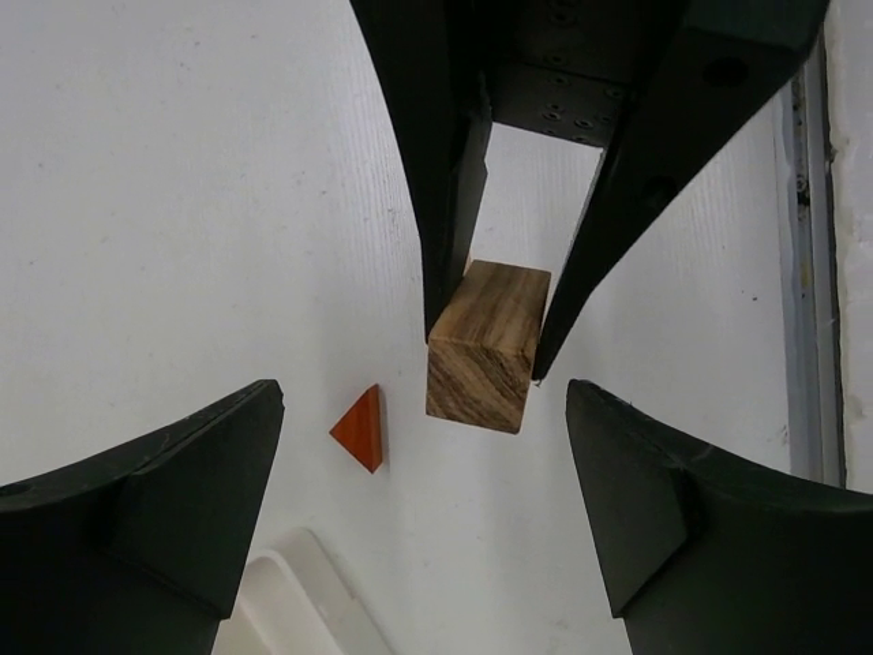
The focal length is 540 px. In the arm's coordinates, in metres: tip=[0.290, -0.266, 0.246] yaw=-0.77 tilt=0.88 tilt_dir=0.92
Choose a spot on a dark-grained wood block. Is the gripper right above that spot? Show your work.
Dark-grained wood block: pixel (486, 333)
Going straight down, the gripper lands at: (425, 389)
Offset right in the picture ~ 0.019 m
Offset up in the picture ~ 0.017 m
Picture right, in the arm's axes = (cos(yaw), sin(yaw)) = (cos(-0.77), sin(-0.77)) = (0.718, -0.696)
Picture up, in the arm's axes = (-sin(yaw), cos(yaw)) = (0.696, 0.718)
Move = offset right * picture right + offset up * picture up = 0.019 * (0.718, -0.696) + 0.017 * (0.696, 0.718) = (0.025, -0.001) m
Target = tip + move = (0.290, -0.266) + (0.025, -0.001) = (0.315, -0.267) m
Distance to move = sqrt(0.025**2 + (-0.001)**2) = 0.025 m
Lined up (within 0.02 m)? 0.025 >= 0.02, so no
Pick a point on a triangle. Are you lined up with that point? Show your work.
Triangle: pixel (359, 429)
Going straight down, the gripper lands at: (425, 389)
Offset right in the picture ~ -0.080 m
Offset up in the picture ~ -0.050 m
Picture right, in the arm's axes = (cos(yaw), sin(yaw)) = (cos(-0.77), sin(-0.77)) = (0.718, -0.696)
Picture up, in the arm's axes = (-sin(yaw), cos(yaw)) = (0.696, 0.718)
Move = offset right * picture right + offset up * picture up = -0.080 * (0.718, -0.696) + (-0.050) * (0.696, 0.718) = (-0.092, 0.020) m
Target = tip + move = (0.290, -0.266) + (-0.092, 0.020) = (0.198, -0.246) m
Distance to move = sqrt((-0.092)**2 + 0.020**2) = 0.094 m
Lined up (within 0.02 m)? 0.094 >= 0.02, so no
